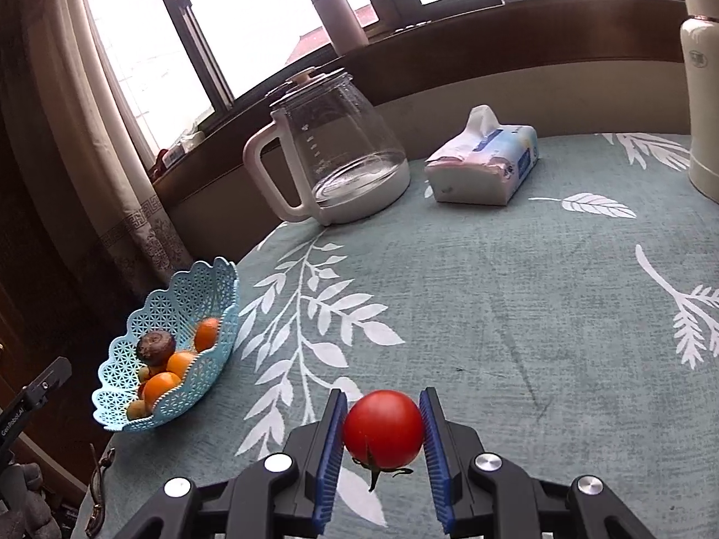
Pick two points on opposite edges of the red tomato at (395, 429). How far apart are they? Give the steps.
Physical span ~ 2.6 cm
Edge pixels: (349, 453), (421, 417)
Span in pixels = sqrt((421 - 349)**2 + (453 - 417)**2) = 80 px
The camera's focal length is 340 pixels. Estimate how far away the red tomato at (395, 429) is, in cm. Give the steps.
Depth = focal length * physical span / span in pixels = 340 * 2.6 / 80 = 11.1 cm
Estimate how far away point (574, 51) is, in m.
0.34
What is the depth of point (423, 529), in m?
0.14
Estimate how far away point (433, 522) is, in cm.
13.8
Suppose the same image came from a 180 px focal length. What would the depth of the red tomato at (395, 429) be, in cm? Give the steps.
Depth = focal length * physical span / span in pixels = 180 * 2.6 / 80 = 5.8 cm
